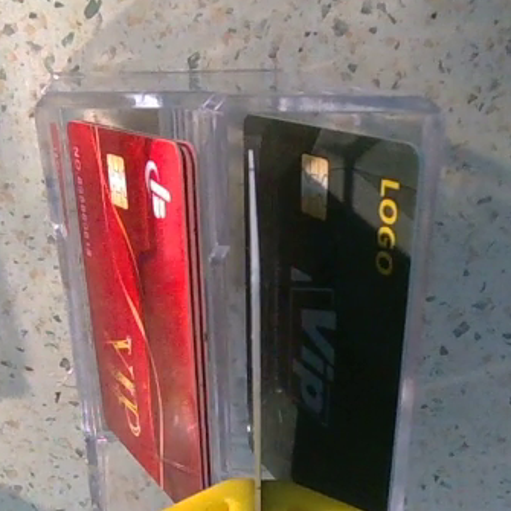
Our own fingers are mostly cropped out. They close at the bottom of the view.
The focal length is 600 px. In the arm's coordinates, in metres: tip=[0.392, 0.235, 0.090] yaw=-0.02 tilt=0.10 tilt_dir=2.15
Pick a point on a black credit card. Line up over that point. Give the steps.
Black credit card: pixel (334, 191)
Spot straight below the gripper: (266, 407)
Offset right in the picture ≈ 0.012 m
Offset up in the picture ≈ 0.045 m
Picture right, in the arm's axes = (cos(yaw), sin(yaw)) = (cos(-0.02), sin(-0.02)) = (1.000, -0.020)
Picture up, in the arm's axes = (-sin(yaw), cos(yaw)) = (0.020, 1.000)
Move = offset right × picture right + offset up × picture up = 0.012 × (1.000, -0.020) + 0.045 × (0.020, 1.000) = (0.013, 0.045) m
Goal = tip + move = (0.392, 0.235) + (0.013, 0.045) = (0.405, 0.280) m
Length of the move = √(0.013² + 0.045²) = 0.047 m
Already lined up (within 0.02 m)? 0.047 ≥ 0.02, so no
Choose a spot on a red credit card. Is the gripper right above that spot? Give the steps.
Red credit card: pixel (134, 179)
Spot straight below the gripper: (266, 407)
Offset right in the picture ≈ -0.026 m
Offset up in the picture ≈ 0.043 m
Picture right, in the arm's axes = (cos(yaw), sin(yaw)) = (cos(-0.02), sin(-0.02)) = (1.000, -0.020)
Picture up, in the arm's axes = (-sin(yaw), cos(yaw)) = (0.020, 1.000)
Move = offset right × picture right + offset up × picture up = -0.026 × (1.000, -0.020) + 0.043 × (0.020, 1.000) = (-0.025, 0.044) m
Goal = tip + move = (0.392, 0.235) + (-0.025, 0.044) = (0.367, 0.279) m
Length of the move = √((-0.025)² + 0.044²) = 0.051 m
Lined up (within 0.02 m)? 0.051 ≥ 0.02, so no
